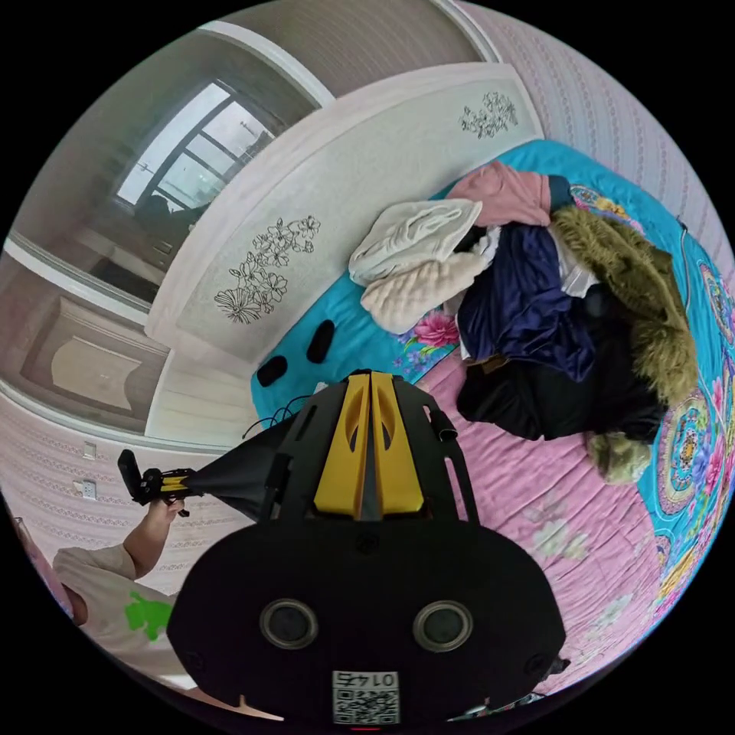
- Depth reading at pixel x=545, y=324? Reply in plain English.
- Maybe 0.413 m.
- the depth at pixel x=183, y=360? Reply in plain English.
- Estimated at 0.868 m.
- How far from the camera would you say pixel x=178, y=353 is? Reply in plain English.
- About 0.810 m.
- At what distance from the camera does pixel x=513, y=287 appear? Reply in plain English.
- Close to 0.444 m.
- i need the depth for pixel x=266, y=279
Reply in plain English.
- It's roughly 0.767 m from the lens.
